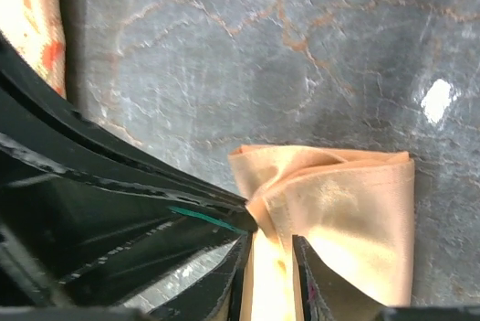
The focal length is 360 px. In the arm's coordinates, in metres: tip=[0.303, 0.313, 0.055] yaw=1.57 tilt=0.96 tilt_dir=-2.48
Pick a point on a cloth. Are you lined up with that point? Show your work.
Cloth: pixel (22, 1)
Going straight down, the gripper lands at: (329, 224)
Offset right in the image ≈ -0.278 m
Offset up in the image ≈ 0.159 m
Image right, in the arm's axes = (cos(yaw), sin(yaw)) = (cos(1.57), sin(1.57)) = (0.001, 1.000)
Image up, in the arm's axes = (-sin(yaw), cos(yaw)) = (-1.000, 0.001)
Move = offset right · image right + offset up · image up = -0.278 · (0.001, 1.000) + 0.159 · (-1.000, 0.001) = (-0.159, -0.278) m
Target = tip + move = (0.303, 0.313) + (-0.159, -0.278) = (0.144, 0.035) m
Distance to move = √((-0.159)² + (-0.278)²) = 0.320 m
Lined up (within 0.02 m)? 0.320 ≥ 0.02, so no
